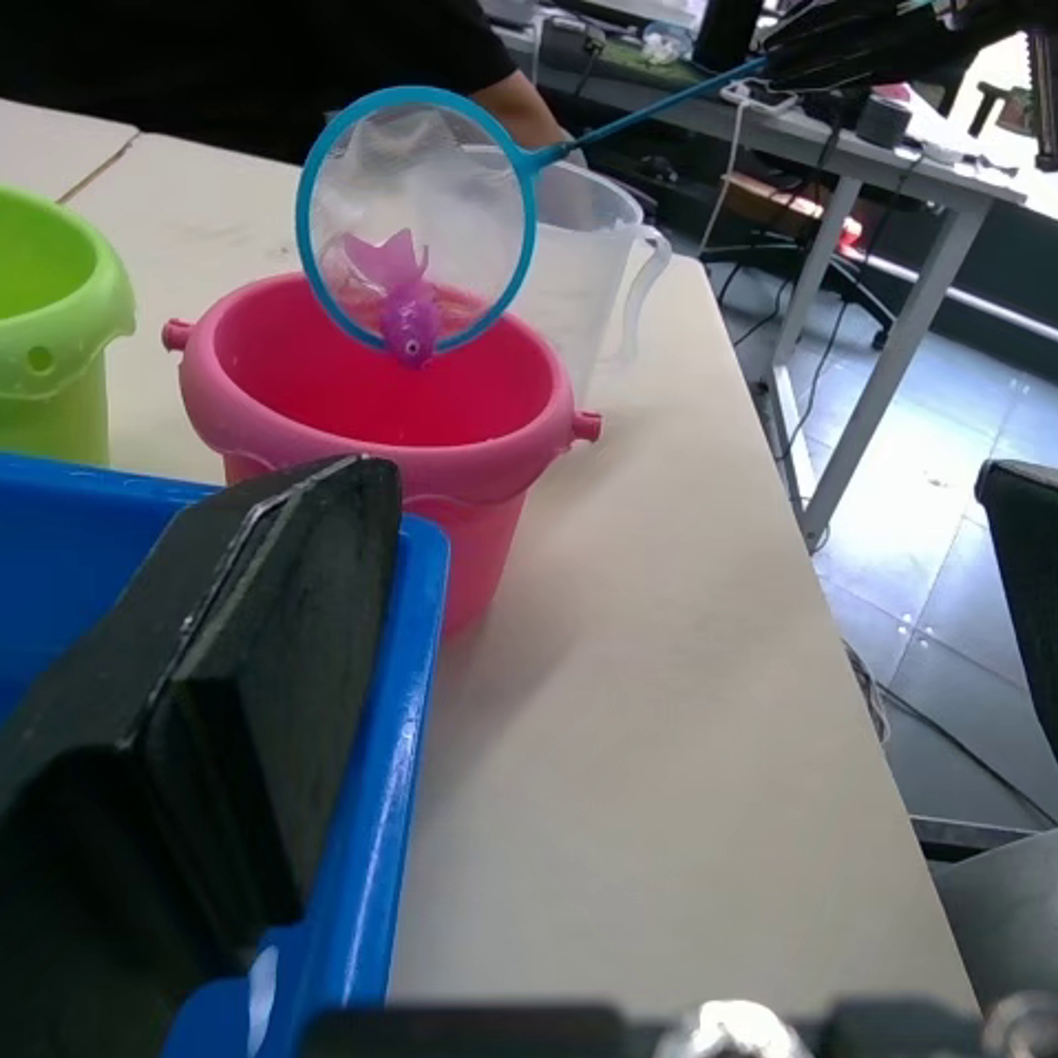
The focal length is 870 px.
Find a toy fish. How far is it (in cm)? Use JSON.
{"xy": [392, 266], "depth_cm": 24.8}
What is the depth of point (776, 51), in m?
0.29
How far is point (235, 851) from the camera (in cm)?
6.4
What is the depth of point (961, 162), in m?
1.04
